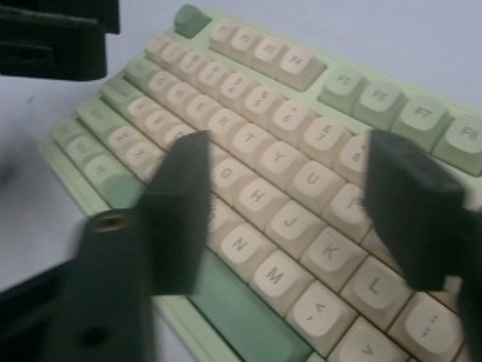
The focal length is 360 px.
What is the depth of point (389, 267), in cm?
12.2
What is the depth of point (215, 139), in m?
0.174
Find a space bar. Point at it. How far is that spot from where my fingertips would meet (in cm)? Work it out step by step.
Where the fingertips would meet: pixel (291, 182), depth ≈ 11.2 cm
Space bar: pixel (264, 341), depth ≈ 11.8 cm
Ahead = object depth − fingertip depth = 11.8 − 11.2 = 0.6 cm
Right of the fingertips ≈ -0.8 cm
Down from the fingertips ≈ 5.2 cm
Distance = √(ahead² + right² + down²) = √(0.6² + (-0.8)² + 5.2²) = 5.3 cm
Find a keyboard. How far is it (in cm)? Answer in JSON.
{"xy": [304, 297], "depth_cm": 12.0}
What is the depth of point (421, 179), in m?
0.073
